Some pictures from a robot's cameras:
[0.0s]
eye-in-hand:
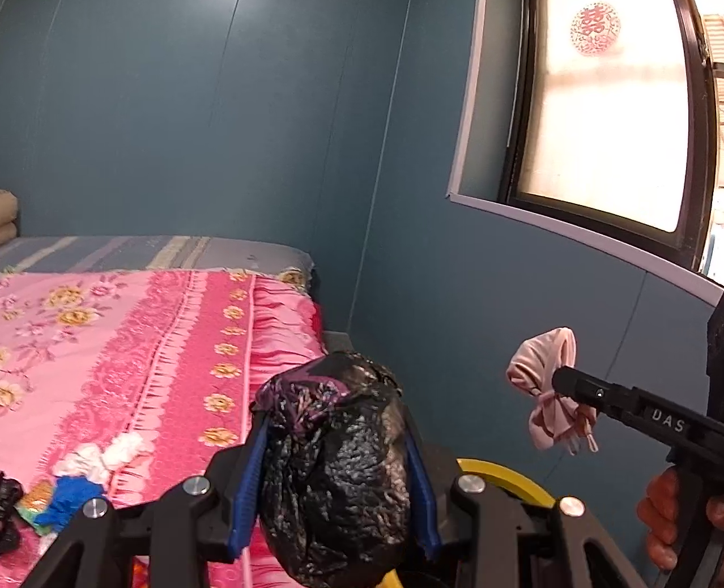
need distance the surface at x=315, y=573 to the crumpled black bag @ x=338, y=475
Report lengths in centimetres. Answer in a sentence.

Between the surface at x=315, y=573 and the crumpled black bag @ x=338, y=475, the distance is 3 cm.

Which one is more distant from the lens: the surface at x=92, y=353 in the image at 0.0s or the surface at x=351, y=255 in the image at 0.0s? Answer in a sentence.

Between the surface at x=351, y=255 in the image at 0.0s and the surface at x=92, y=353 in the image at 0.0s, the one that lies farther from the camera is the surface at x=351, y=255 in the image at 0.0s.

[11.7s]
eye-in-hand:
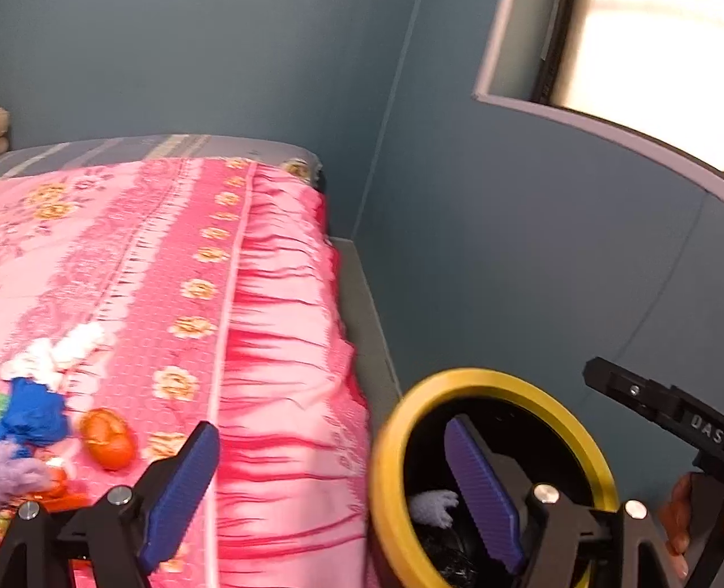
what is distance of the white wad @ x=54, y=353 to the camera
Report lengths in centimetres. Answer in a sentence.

From the viewpoint of this photo, the white wad @ x=54, y=353 is 27 cm away.

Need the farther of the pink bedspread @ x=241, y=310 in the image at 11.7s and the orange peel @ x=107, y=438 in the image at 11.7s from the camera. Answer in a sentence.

Of the two, the pink bedspread @ x=241, y=310 in the image at 11.7s and the orange peel @ x=107, y=438 in the image at 11.7s, the farther is the pink bedspread.

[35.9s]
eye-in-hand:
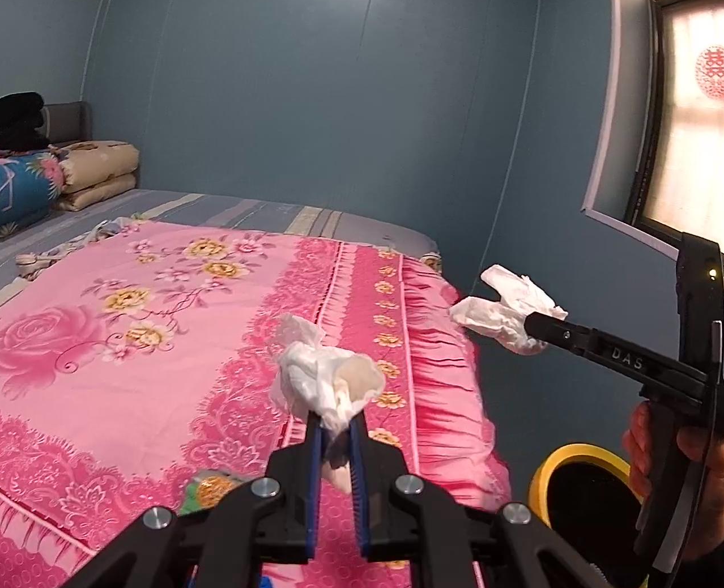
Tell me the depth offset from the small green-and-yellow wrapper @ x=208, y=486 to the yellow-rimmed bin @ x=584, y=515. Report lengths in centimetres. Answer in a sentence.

The front-to-back separation from the small green-and-yellow wrapper @ x=208, y=486 back to the yellow-rimmed bin @ x=584, y=515 is 11 cm.

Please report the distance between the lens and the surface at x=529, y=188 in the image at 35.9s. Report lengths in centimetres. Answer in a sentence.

Along the camera's viewing axis, the surface at x=529, y=188 in the image at 35.9s is 137 cm out.

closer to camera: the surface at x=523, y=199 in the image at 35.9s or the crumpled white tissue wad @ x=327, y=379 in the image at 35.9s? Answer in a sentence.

Looking at the surface at x=523, y=199 in the image at 35.9s and the crumpled white tissue wad @ x=327, y=379 in the image at 35.9s, what sits nearer the lens is the crumpled white tissue wad @ x=327, y=379 in the image at 35.9s.

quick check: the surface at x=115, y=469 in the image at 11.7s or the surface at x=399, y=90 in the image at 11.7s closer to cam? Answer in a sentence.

Of the surface at x=115, y=469 in the image at 11.7s and the surface at x=399, y=90 in the image at 11.7s, nearest the camera position is the surface at x=115, y=469 in the image at 11.7s.

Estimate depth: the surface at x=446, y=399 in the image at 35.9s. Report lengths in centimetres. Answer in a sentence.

The distance from the camera to the surface at x=446, y=399 in the image at 35.9s comes out to 58 cm.

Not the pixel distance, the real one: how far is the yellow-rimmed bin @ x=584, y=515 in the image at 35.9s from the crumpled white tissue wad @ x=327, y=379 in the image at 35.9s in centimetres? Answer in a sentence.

The yellow-rimmed bin @ x=584, y=515 in the image at 35.9s and the crumpled white tissue wad @ x=327, y=379 in the image at 35.9s sit about 58 cm from each other.

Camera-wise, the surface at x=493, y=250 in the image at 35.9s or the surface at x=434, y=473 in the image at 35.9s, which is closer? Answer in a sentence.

Of the surface at x=493, y=250 in the image at 35.9s and the surface at x=434, y=473 in the image at 35.9s, the camera is closer to the surface at x=434, y=473 in the image at 35.9s.

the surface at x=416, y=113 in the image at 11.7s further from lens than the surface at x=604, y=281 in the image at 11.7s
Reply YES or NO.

YES

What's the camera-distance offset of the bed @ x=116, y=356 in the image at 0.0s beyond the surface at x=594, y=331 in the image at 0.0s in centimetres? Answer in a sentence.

How much farther the bed @ x=116, y=356 in the image at 0.0s is than the surface at x=594, y=331 in the image at 0.0s from the camera: 10 cm.

